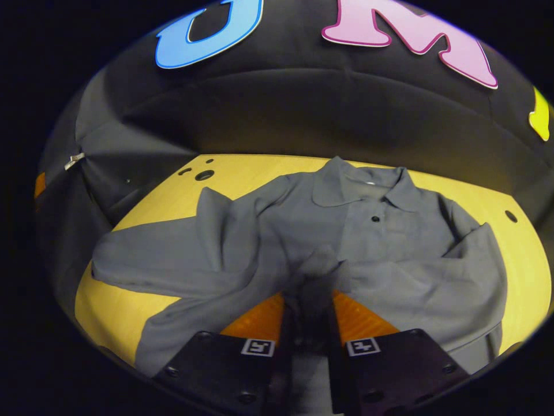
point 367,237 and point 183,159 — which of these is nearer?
point 367,237

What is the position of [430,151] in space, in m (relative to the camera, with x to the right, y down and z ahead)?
(0.345, -0.156, 0.298)

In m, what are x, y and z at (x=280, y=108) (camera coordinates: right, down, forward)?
(0.000, -0.232, 0.334)

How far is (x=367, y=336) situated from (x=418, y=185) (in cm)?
40.6

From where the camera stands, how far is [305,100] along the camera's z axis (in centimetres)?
30.1

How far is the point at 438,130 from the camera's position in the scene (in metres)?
0.24

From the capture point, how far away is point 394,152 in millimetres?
349

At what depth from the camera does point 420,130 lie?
269 mm

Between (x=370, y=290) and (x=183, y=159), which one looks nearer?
(x=370, y=290)

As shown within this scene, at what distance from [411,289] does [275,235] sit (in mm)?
199

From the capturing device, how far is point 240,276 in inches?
7.92

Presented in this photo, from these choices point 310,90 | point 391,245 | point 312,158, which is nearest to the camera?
point 391,245

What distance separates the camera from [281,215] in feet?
0.96

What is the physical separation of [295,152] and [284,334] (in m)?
0.44

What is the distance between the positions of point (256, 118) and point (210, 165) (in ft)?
0.64

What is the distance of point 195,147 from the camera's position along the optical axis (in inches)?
19.99

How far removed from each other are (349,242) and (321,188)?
5.22 inches

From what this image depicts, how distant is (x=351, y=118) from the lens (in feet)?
1.03

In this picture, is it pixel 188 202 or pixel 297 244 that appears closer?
pixel 297 244

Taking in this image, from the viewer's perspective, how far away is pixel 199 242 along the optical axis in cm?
25.8

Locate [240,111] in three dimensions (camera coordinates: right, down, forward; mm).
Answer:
(-89, -245, 361)

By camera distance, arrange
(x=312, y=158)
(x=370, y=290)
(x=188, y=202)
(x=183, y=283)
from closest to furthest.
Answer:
(x=370, y=290), (x=183, y=283), (x=188, y=202), (x=312, y=158)

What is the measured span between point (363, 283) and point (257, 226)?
171 mm
